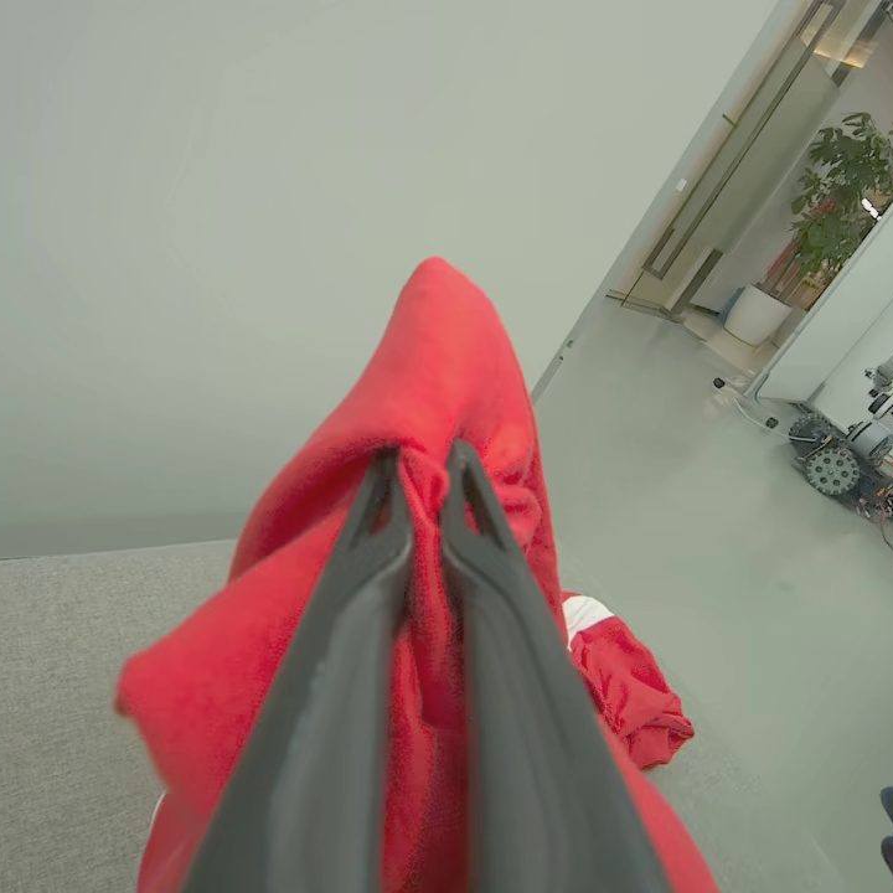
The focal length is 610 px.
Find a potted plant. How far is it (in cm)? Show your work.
Position in the image: (839, 173)
Edge pixels: (781, 324), (876, 125)
Span in pixels = √((876 - 781)² + (324 - 125)²) = 221 px
Actual span ≈ 122.1 cm
Depth = focal length × actual span / span in pixels = 610 × 122.1 / 221 = 337.0 cm
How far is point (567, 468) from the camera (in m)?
1.89
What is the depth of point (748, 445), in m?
2.79
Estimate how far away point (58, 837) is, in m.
0.26
